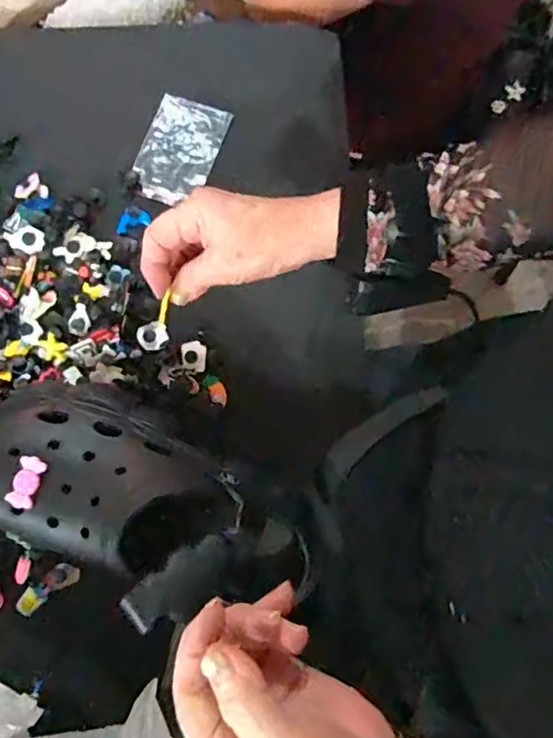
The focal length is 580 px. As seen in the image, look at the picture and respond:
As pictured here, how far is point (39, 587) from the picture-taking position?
0.453 metres

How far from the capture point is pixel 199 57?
1.917 ft

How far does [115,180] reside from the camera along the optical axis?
0.553 meters

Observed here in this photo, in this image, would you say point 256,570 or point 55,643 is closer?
point 256,570

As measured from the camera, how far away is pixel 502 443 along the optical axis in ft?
1.326

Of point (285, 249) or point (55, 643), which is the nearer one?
point (285, 249)

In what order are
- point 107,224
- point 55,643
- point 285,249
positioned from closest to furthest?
point 285,249 < point 55,643 < point 107,224

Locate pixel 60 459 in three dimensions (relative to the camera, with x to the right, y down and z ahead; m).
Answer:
(-0.153, 0.065, 0.399)

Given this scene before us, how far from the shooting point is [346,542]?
0.410 m

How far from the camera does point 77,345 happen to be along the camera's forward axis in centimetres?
48.3

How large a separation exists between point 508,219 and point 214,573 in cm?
29.3

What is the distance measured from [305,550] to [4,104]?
0.504m

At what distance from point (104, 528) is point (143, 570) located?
0.038 metres

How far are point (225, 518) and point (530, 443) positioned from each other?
0.213 metres

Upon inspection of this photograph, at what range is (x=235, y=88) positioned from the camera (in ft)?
1.961

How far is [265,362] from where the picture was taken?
51.6cm

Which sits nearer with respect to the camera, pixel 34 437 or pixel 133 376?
pixel 34 437

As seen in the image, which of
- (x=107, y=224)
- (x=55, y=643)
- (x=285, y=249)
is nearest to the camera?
(x=285, y=249)

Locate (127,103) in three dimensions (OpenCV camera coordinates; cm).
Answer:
(-14.9, -26.1, 57.3)

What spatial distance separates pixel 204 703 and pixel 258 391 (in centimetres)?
28.6

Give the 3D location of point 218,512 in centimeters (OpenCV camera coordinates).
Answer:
(-4.3, 10.3, 40.7)

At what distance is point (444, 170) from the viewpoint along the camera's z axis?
0.366 m

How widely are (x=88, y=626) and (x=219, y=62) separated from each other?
548 millimetres
